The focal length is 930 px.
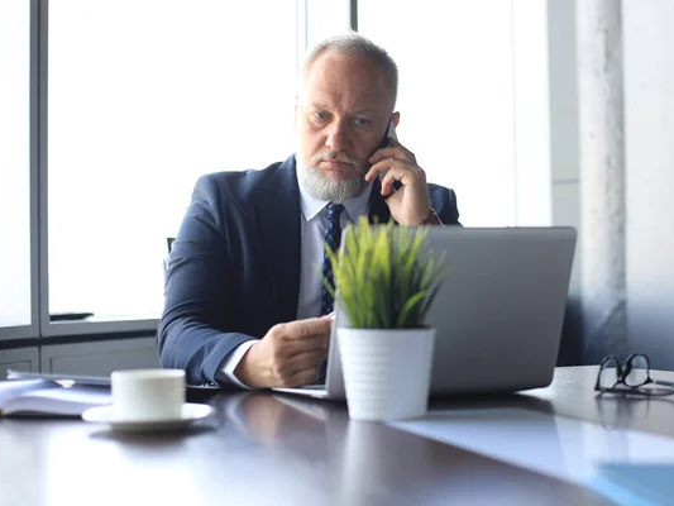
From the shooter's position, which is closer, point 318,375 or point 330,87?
point 318,375

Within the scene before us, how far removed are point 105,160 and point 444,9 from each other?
1981 millimetres

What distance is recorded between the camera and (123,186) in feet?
12.2

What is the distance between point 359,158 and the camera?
2419mm

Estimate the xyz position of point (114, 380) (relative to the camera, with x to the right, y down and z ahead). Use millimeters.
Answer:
(-310, 177, 1304)

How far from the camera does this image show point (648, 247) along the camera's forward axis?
3.84 m

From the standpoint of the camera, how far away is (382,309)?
1.29 m

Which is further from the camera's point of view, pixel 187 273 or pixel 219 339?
pixel 187 273

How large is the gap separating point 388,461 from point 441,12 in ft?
13.0

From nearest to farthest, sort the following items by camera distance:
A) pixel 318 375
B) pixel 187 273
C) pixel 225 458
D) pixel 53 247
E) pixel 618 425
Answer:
pixel 225 458
pixel 618 425
pixel 318 375
pixel 187 273
pixel 53 247

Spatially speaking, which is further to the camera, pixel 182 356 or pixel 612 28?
pixel 612 28

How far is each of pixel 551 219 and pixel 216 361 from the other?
8.98 feet

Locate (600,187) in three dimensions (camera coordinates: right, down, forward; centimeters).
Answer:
(113, -28, 398)

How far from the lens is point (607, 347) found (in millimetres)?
4046

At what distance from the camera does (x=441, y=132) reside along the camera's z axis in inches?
187

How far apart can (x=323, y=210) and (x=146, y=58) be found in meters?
1.72

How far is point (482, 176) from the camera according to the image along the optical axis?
4.64m

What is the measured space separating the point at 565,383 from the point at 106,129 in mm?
2414

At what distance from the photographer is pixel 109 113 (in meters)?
3.66

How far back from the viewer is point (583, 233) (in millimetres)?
4048

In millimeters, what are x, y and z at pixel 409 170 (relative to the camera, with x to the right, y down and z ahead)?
(182, -209, 2347)

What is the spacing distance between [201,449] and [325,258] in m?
1.21

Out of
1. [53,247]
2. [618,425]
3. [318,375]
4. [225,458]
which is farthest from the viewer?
[53,247]
